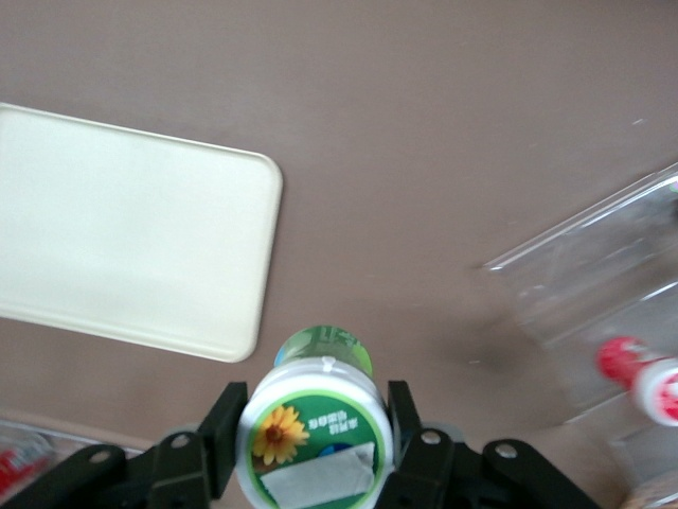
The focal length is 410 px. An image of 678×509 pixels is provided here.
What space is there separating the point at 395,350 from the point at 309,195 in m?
0.225

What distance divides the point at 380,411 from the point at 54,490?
0.090 meters

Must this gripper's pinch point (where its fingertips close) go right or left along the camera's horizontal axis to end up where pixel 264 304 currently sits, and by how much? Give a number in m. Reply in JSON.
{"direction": "left", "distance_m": 0.092}

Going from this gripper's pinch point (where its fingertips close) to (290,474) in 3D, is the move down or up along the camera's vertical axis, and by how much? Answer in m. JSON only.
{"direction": "down", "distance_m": 0.020}

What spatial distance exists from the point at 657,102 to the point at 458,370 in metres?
0.400

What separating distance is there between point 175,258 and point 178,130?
0.158 meters

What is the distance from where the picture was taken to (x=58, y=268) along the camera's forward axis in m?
0.526

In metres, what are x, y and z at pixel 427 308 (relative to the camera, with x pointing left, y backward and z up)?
(-0.106, -0.517, -0.067)

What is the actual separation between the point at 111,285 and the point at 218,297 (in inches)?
5.58

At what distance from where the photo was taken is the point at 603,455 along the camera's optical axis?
532 mm

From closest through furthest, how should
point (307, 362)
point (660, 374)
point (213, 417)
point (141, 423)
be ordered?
point (213, 417) → point (307, 362) → point (660, 374) → point (141, 423)

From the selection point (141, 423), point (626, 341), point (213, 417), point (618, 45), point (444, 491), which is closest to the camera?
point (444, 491)

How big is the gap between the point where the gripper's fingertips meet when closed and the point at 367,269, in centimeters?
36.3

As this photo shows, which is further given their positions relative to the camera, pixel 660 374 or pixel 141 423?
pixel 141 423

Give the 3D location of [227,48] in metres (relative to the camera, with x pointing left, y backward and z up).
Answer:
(0.140, -0.487, 0.248)

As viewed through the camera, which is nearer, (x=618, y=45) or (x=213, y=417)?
(x=213, y=417)

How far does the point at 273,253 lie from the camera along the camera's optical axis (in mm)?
516

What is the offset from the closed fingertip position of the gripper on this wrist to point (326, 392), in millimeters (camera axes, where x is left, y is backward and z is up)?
(-4, 19, 7)

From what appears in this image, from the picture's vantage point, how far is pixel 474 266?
0.509 m

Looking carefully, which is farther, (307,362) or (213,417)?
(307,362)

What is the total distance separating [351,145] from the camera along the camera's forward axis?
49.6 cm

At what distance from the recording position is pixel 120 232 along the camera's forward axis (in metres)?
0.518

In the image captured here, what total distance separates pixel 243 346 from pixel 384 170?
0.941ft

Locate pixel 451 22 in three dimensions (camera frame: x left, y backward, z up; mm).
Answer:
(-126, -474, 272)

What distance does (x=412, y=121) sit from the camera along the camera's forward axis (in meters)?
0.489

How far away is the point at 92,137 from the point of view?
50.4 cm

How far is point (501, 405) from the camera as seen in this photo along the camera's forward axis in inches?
20.84
